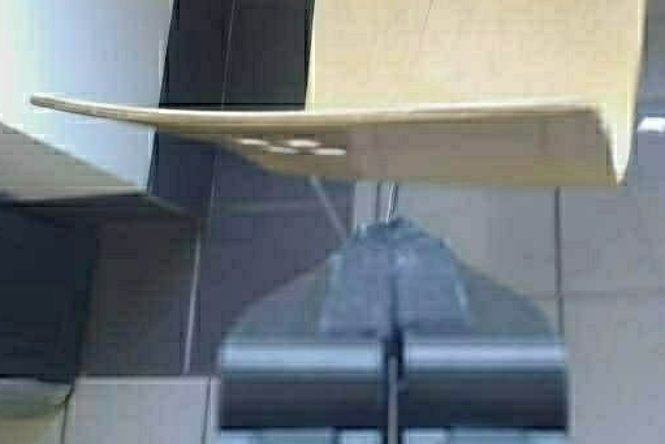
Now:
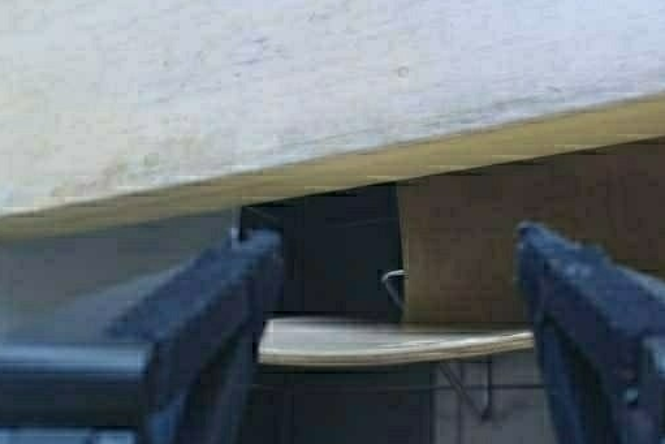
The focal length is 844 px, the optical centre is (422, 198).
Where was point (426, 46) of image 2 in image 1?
out of view
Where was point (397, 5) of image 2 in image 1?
out of view
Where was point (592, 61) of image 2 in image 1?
out of view
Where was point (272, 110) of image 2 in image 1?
out of view
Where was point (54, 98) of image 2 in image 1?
out of view
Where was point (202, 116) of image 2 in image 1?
out of view
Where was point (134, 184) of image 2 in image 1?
out of view
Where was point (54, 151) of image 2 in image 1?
out of view
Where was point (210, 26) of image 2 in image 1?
out of view
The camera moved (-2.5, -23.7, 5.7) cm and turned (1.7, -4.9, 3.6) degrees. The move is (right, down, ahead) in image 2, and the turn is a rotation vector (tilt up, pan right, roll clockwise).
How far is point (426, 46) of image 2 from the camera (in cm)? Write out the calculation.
Match in image 1: out of view, so can't triangulate
Depth ≈ 59.9 cm
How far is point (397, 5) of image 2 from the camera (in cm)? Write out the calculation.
Match in image 1: out of view, so can't triangulate
Depth ≈ 61.7 cm
